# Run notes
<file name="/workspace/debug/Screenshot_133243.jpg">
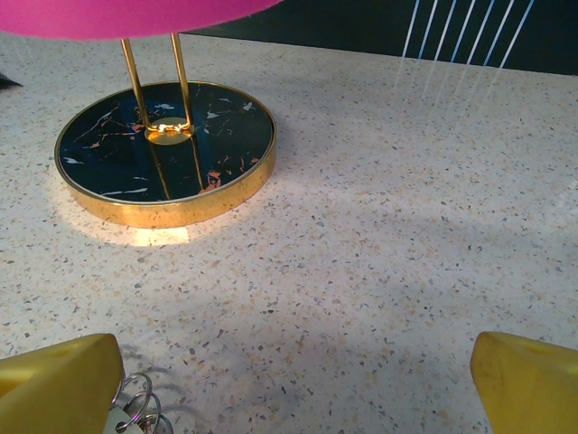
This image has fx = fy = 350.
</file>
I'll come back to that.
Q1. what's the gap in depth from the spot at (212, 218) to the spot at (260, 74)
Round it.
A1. The gap is 14 cm.

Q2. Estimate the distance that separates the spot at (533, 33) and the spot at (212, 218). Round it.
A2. It's about 39 cm.

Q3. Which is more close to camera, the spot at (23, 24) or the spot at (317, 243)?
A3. the spot at (23, 24)

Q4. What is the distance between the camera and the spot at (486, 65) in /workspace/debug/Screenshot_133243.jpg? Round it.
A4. 41 cm from the camera.

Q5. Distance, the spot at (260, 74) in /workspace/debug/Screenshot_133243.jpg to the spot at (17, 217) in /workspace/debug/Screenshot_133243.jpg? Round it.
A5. I get 25 cm.

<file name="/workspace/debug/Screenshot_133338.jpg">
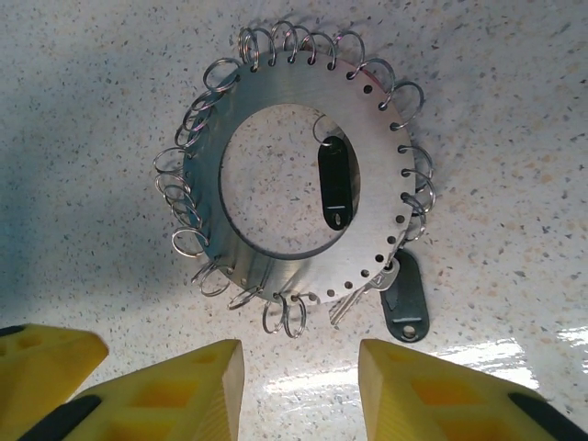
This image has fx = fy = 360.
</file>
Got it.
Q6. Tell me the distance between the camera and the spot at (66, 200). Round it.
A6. 27 cm or so.

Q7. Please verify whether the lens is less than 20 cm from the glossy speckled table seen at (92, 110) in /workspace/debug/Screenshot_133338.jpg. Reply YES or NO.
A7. NO.

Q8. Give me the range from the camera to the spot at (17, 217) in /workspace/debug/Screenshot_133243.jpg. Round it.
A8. I'd estimate 22 cm.

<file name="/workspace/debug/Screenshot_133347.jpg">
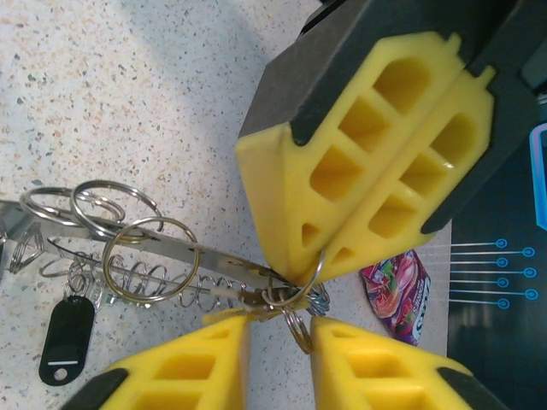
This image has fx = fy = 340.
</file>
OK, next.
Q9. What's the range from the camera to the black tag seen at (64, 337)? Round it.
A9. 18 cm from the camera.

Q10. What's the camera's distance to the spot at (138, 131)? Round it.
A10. It's about 24 cm away.

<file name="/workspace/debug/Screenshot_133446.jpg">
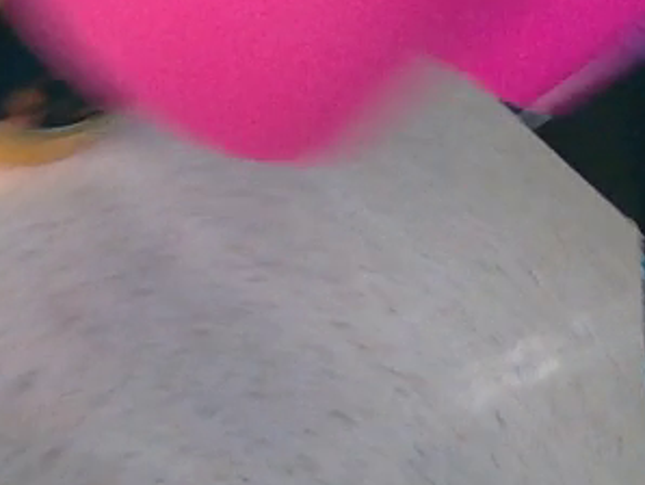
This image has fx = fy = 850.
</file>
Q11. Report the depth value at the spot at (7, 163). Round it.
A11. Looks like 27 cm.

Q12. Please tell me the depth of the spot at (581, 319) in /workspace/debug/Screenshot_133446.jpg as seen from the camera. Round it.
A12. 49 cm, roughly.

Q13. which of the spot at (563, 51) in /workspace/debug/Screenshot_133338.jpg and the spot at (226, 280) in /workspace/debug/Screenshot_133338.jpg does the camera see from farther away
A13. That's the spot at (226, 280) in /workspace/debug/Screenshot_133338.jpg.

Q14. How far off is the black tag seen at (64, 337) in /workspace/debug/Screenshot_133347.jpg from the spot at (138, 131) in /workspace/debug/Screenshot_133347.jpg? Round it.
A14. Roughly 14 cm in a straight line.

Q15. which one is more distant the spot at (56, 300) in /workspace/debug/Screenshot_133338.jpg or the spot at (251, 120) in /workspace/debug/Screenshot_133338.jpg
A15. The spot at (56, 300) in /workspace/debug/Screenshot_133338.jpg lies farther out.

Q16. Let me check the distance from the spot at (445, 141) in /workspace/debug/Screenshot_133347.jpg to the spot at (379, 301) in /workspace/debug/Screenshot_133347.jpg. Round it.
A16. My estimate is 36 cm.

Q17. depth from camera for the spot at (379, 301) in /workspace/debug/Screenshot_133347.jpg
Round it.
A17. Looks like 41 cm.

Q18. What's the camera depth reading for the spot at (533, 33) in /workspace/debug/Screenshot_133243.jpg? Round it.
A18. I'd estimate 37 cm.

